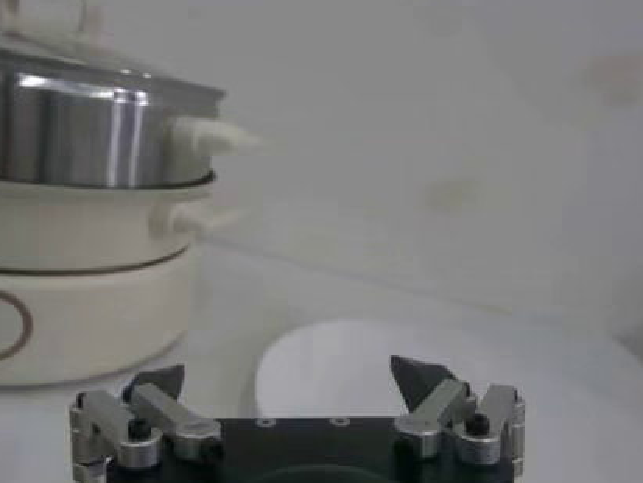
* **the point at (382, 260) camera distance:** 29.0in.
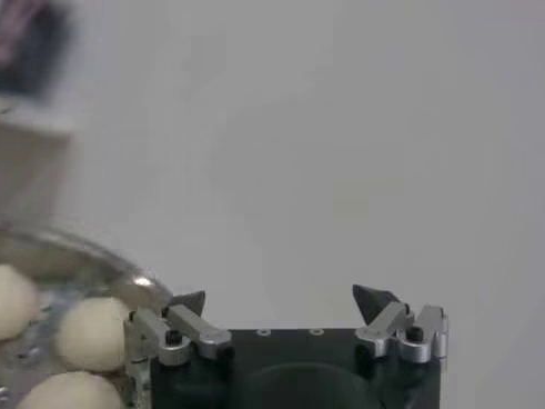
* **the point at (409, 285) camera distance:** 18.0in.
